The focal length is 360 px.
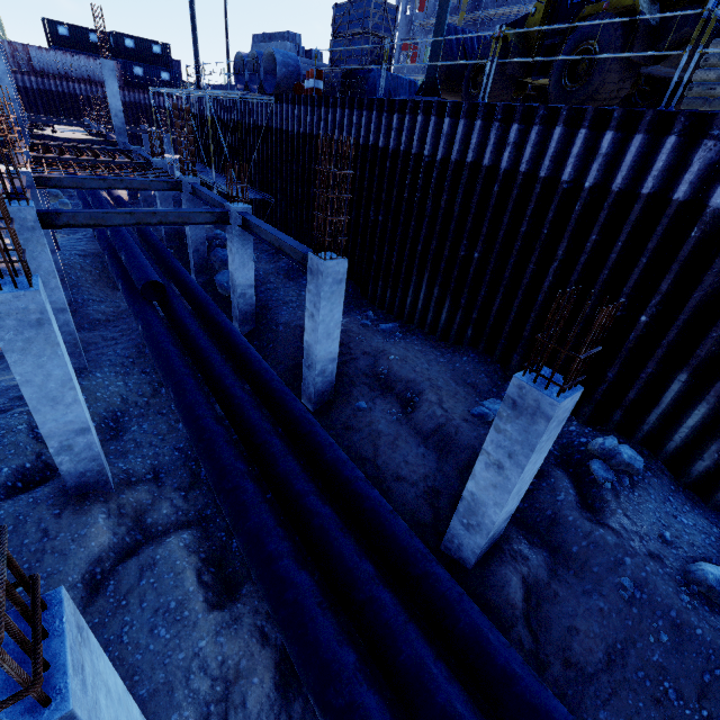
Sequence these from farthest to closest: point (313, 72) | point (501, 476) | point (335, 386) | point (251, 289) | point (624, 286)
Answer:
1. point (313, 72)
2. point (251, 289)
3. point (335, 386)
4. point (624, 286)
5. point (501, 476)

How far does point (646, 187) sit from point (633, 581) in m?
6.56

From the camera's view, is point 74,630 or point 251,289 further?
point 251,289

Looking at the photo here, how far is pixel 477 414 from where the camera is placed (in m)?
8.23

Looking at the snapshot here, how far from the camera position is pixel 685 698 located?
479 cm

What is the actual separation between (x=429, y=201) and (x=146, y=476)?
9965 millimetres

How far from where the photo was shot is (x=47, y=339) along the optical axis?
509 cm

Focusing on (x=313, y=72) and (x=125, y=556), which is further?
(x=313, y=72)

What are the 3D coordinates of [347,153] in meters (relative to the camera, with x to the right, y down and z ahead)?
(-0.23, -3.70, 6.46)

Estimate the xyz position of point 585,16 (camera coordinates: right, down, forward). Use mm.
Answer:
(5424, -8264, 8656)

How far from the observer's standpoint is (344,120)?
12.2 m

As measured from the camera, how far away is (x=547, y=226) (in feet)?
25.9

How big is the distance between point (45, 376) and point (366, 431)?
19.5 feet

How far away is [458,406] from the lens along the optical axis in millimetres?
8500

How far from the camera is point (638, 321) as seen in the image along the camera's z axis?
22.9ft

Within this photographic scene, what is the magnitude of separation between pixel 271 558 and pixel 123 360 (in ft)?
30.4

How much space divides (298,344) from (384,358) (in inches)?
120

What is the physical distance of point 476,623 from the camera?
459cm

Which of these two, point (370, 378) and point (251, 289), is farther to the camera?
point (251, 289)

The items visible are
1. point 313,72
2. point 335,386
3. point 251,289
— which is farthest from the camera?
point 313,72

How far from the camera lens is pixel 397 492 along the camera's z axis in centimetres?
730

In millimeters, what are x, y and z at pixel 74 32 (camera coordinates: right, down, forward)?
(-32183, -37007, 40625)

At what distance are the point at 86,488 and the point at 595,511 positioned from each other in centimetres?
915
